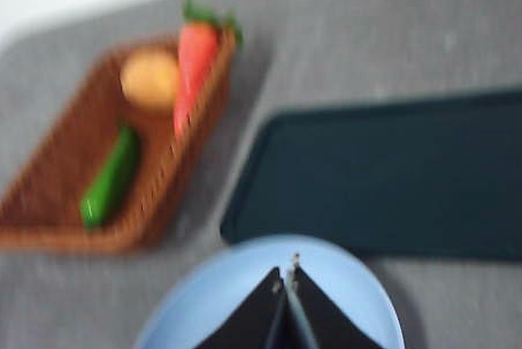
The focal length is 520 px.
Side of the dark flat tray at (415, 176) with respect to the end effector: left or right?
right

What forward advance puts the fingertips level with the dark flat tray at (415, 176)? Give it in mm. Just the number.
287

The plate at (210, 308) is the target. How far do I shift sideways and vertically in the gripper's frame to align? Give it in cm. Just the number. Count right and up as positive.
-6.1, -17.3

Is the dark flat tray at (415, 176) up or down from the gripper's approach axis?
down

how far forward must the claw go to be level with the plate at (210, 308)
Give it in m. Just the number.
0.246

